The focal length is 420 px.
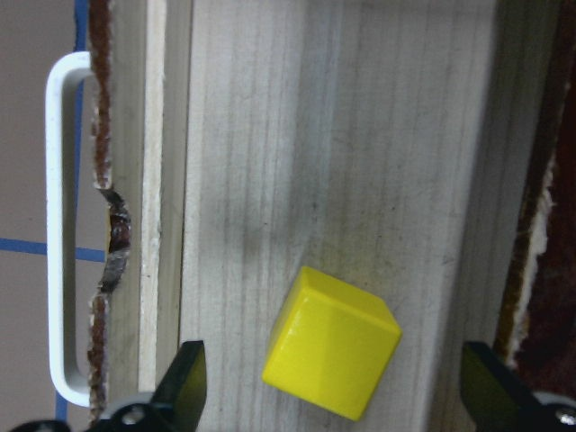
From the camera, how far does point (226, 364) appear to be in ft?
0.765

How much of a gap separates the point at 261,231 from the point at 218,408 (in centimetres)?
10.5

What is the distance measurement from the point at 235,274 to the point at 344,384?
0.263 feet

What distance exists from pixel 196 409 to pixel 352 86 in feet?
0.540

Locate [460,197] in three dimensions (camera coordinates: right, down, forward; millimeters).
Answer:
(90, -11, 221)

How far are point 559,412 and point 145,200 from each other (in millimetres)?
176

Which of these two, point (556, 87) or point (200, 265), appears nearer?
point (556, 87)

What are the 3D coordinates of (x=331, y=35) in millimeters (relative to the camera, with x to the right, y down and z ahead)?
(21, -93, 212)

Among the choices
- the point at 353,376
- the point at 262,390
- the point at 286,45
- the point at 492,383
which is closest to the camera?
the point at 492,383

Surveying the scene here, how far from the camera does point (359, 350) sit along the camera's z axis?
18.5 centimetres

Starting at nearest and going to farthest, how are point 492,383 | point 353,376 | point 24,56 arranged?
1. point 492,383
2. point 353,376
3. point 24,56

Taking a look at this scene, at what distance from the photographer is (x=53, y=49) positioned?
356 mm

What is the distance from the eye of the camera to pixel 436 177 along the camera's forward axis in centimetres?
22.1

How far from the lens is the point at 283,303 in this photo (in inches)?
8.93

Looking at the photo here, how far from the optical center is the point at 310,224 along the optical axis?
224 mm

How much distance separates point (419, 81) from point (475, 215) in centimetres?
7.6

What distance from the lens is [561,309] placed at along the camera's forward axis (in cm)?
19.4

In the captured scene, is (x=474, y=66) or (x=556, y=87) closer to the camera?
(x=556, y=87)

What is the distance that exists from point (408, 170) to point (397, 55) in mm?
59

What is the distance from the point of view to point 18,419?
0.399 meters

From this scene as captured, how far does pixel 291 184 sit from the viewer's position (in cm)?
22.1

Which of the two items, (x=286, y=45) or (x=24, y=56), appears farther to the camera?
(x=24, y=56)

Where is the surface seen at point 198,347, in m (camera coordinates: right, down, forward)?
(-0.031, 0.044, 0.141)
